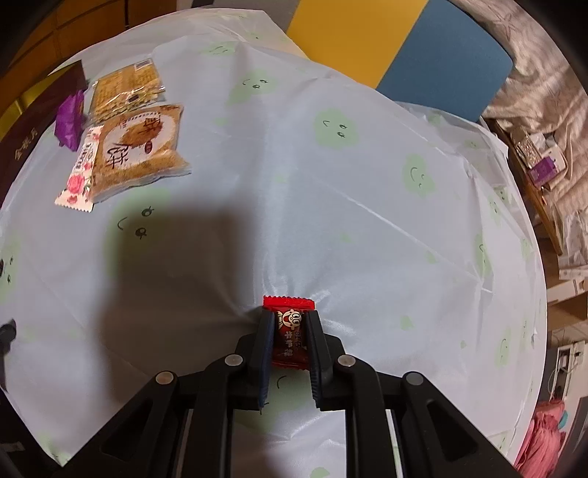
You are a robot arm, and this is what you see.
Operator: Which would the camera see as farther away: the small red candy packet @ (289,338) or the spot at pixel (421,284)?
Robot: the spot at pixel (421,284)
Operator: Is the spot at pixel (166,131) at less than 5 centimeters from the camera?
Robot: no
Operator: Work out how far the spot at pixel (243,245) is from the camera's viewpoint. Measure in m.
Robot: approximately 0.129 meters
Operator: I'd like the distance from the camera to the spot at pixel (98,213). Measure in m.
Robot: approximately 0.111 meters
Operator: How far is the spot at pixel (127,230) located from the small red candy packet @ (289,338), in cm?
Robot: approximately 11.7 centimeters
